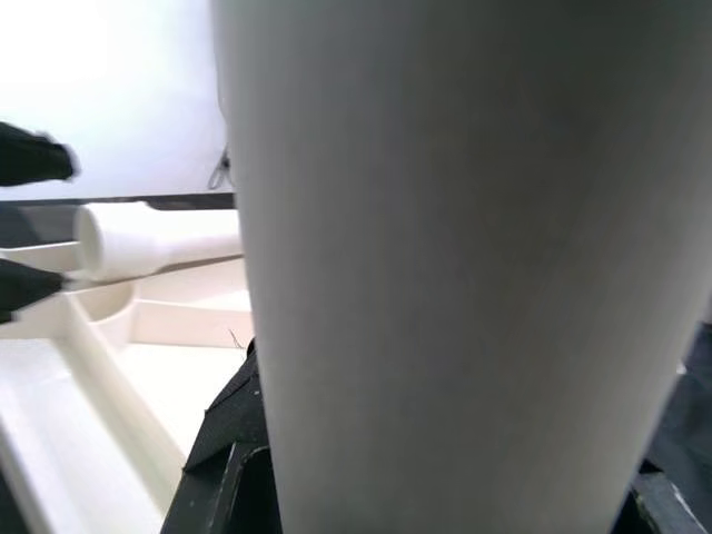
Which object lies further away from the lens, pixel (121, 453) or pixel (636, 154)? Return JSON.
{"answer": "pixel (121, 453)"}
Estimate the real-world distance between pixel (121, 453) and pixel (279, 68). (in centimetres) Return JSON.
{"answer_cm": 23.5}
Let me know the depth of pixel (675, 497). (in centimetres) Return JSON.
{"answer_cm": 6.3}
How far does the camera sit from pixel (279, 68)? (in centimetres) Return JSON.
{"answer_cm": 4.5}
